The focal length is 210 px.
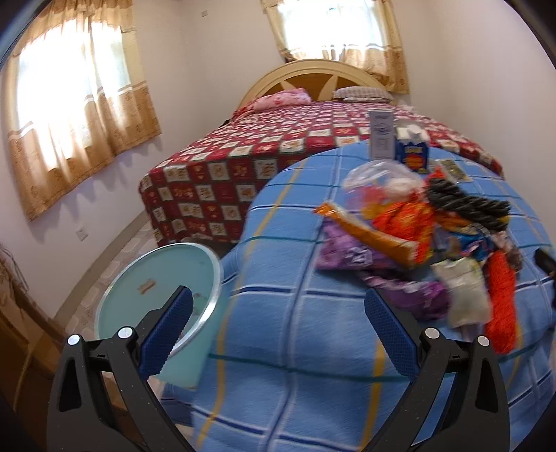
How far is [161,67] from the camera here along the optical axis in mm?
1655

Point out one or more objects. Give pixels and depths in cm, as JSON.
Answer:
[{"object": "pale blue bin", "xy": [156, 288], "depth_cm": 34.6}]

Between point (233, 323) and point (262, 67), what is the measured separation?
2820 mm

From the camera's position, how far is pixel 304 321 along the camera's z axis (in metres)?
0.174

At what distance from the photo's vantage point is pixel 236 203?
2.891 feet

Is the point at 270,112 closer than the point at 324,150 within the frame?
No

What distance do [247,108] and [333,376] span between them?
2.415 m

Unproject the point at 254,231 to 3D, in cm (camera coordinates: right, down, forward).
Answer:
(-3.3, 0.3, 29.7)

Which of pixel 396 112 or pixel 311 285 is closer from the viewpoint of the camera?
pixel 311 285

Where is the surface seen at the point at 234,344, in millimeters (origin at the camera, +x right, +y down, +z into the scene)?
(-45, 119, 195)

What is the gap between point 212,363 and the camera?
0.198 meters

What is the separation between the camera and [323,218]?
296mm

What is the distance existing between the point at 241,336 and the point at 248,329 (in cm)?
1.1

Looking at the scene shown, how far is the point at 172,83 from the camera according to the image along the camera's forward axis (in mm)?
1902

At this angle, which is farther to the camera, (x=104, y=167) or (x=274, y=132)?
(x=104, y=167)

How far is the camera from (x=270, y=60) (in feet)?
6.649

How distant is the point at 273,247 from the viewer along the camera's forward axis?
0.848 ft

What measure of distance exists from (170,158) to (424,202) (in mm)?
1112
